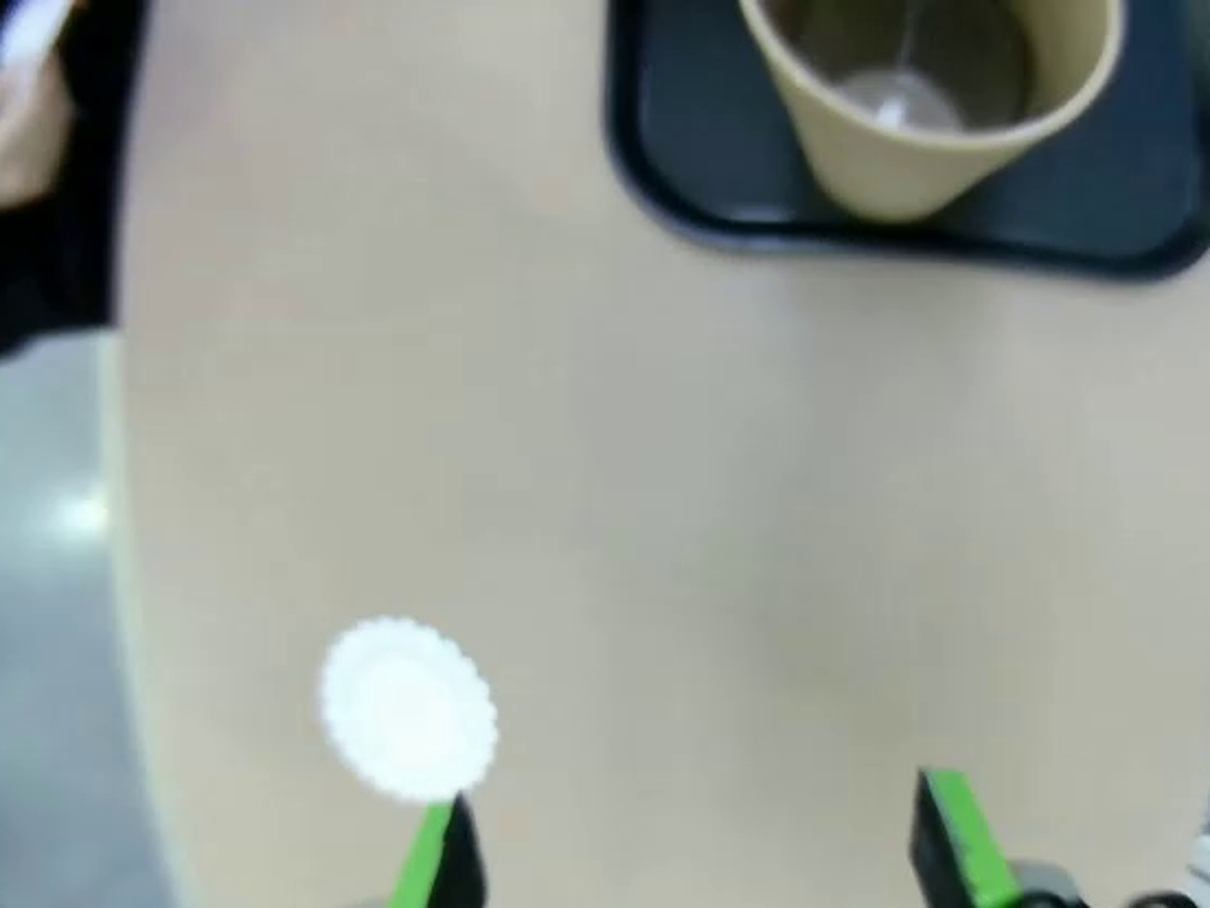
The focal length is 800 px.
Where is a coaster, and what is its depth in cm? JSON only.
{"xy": [406, 705], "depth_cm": 38.9}
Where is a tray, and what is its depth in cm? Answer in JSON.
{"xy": [682, 156], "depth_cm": 30.3}
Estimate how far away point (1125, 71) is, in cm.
25.1
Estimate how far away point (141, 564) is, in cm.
41.6
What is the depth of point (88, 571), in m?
1.307
